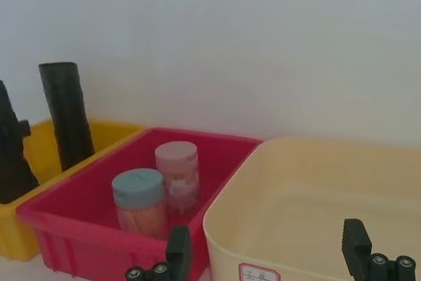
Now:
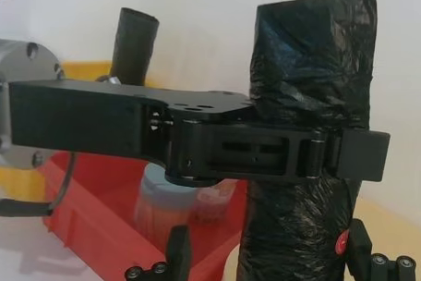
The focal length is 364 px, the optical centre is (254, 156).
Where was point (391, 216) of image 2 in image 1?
[336, 141]
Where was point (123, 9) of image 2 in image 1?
[40, 66]
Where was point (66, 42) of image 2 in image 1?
hidden
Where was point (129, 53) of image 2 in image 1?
[62, 100]
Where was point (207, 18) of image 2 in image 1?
[117, 45]
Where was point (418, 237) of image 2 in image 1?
[363, 147]
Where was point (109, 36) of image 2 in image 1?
[40, 97]
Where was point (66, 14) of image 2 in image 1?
out of view
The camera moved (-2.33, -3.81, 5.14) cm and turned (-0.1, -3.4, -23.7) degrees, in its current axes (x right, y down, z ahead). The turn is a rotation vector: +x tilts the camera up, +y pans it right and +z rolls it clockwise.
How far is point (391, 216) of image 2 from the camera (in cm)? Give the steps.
Same point in image 1: (336, 141)
Lens distortion: small
With the camera's turn undone = (336, 141) rotated by (0.1, 3.4, 23.7) degrees = (358, 179)
Shift in y = 179 - 216 = -37 px
Pixels from centre = 179 - 156 = 23 px
Depth = (focal length * move down - pixels from centre * move ahead) / shift = (364 * (-3.81) - 23 * 5.14) / (-37) = (-1386.84 - 118.22) / (-37) = -1505.06 / (-37) = 40.7 cm
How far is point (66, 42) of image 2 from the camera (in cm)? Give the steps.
Same point in image 1: hidden, so can't triangulate
Depth ≈ 63.7 cm
